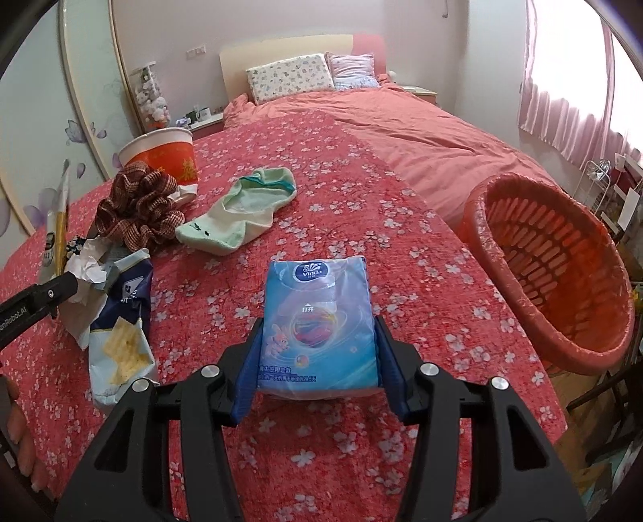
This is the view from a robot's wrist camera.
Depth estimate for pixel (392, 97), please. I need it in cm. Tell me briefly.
Pixel (392, 97) appears at a camera distance of 144.8 cm.
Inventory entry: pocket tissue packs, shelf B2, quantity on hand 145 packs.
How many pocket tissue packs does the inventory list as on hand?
The inventory lists 145 packs on hand.
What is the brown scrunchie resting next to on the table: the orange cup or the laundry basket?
The orange cup.
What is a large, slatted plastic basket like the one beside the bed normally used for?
It is normally used for holding or carrying laundry.
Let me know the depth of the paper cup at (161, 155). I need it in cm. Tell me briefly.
In camera coordinates, the paper cup at (161, 155) has a depth of 19.5 cm.
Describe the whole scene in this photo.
A bedroom is seen from behind a black gripper whose jaws are around a blue packet on a table covered with a red floral cloth. A cup, a scrunchie, a pale green cloth and some crumpled wrappers are also on the table. Behind it are a bed with pinkish-orange bedding, a large plastic basket and a bright curtained window.
